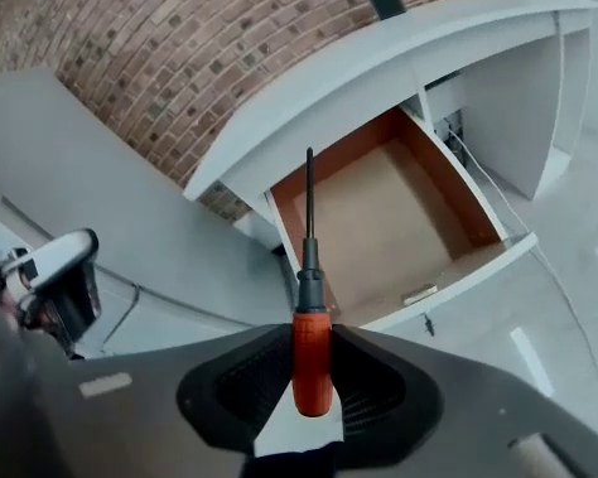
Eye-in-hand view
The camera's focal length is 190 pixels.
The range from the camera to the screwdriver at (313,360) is 9.6 centimetres.
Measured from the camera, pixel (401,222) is 33.4 centimetres away.
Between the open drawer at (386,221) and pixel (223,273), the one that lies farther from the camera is pixel (223,273).
